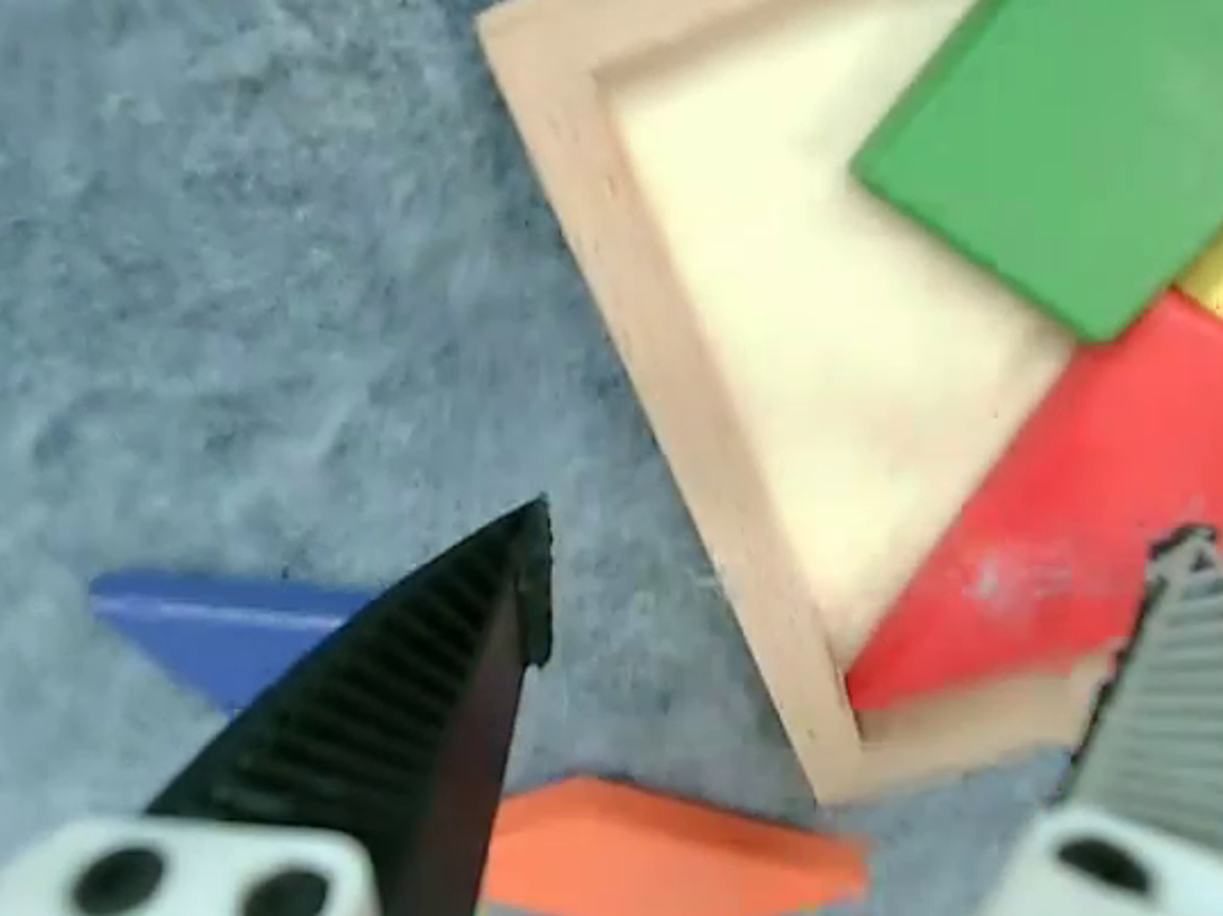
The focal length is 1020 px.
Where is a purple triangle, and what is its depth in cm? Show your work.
Pixel: (221, 633)
Endpoints: (221, 709), (233, 578)
Apparent size = sqrt((233 - 221)^2 + (709 - 578)^2) = 132 px
Real size ≈ 1.9 cm
Distance = focal length * real size / apparent size = 1020 * 1.9 / 132 = 14.7 cm
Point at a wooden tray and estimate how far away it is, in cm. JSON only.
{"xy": [833, 376], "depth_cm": 12.8}
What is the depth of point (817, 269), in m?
0.122
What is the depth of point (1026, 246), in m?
0.111
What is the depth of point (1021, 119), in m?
0.106
